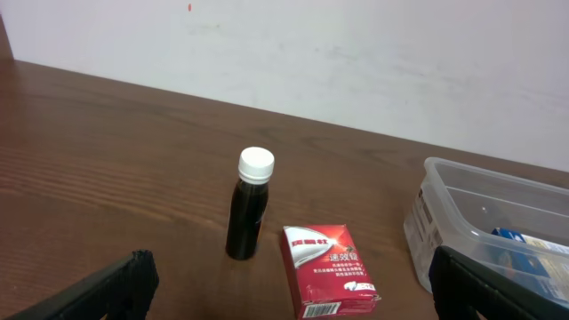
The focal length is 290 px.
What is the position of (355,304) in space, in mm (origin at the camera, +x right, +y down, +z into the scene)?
(59, 123, 245)

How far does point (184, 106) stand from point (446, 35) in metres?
0.490

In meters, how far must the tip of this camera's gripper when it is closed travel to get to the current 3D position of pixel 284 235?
0.200

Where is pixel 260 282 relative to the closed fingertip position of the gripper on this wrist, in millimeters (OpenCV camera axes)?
(-24, 83, 182)

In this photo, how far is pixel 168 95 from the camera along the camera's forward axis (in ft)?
1.846

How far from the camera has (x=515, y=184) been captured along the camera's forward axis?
32.6cm

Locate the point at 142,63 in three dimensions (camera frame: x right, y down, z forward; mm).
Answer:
(-276, -187, 551)

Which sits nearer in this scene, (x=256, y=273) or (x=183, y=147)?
(x=256, y=273)

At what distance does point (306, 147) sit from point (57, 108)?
1.326 ft

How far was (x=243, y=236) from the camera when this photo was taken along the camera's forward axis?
274 mm

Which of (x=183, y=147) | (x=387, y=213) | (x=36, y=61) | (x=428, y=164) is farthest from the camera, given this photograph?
(x=36, y=61)

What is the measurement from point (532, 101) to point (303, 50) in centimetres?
46.3

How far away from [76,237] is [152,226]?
6.6cm

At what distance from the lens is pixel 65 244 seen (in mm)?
266

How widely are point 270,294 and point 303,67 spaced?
1.351 ft

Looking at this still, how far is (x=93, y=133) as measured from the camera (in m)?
0.414

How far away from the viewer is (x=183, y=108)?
53.4cm

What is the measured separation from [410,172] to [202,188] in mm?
359

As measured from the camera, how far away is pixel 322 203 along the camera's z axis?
0.393 meters

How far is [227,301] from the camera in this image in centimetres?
25.5

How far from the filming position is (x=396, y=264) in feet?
1.086

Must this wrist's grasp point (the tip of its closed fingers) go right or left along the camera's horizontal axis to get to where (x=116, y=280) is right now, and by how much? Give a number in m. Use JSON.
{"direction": "left", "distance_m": 0.043}

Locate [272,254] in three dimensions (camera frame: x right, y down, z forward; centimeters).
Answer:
(-1.5, 10.0, 30.7)

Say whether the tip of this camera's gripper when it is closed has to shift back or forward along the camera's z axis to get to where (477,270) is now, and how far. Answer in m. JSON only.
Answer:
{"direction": "back", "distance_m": 0.021}

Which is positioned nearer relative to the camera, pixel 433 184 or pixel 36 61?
pixel 433 184

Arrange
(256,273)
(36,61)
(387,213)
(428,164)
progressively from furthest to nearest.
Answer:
(36,61) → (387,213) → (428,164) → (256,273)

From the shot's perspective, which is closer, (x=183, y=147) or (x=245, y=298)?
(x=245, y=298)
